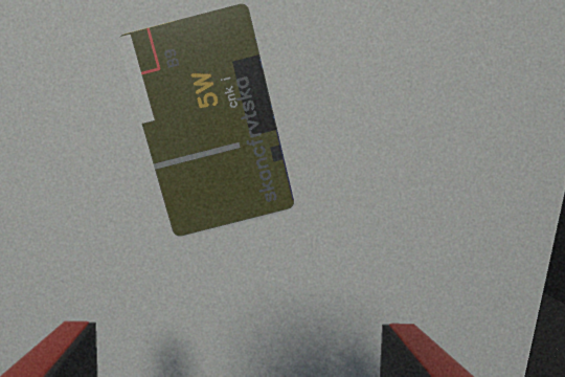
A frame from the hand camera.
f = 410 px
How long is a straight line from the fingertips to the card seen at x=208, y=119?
9.7 centimetres
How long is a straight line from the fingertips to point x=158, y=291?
8.2 centimetres
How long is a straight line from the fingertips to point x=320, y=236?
8.4 centimetres
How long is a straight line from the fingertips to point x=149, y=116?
10.3 centimetres
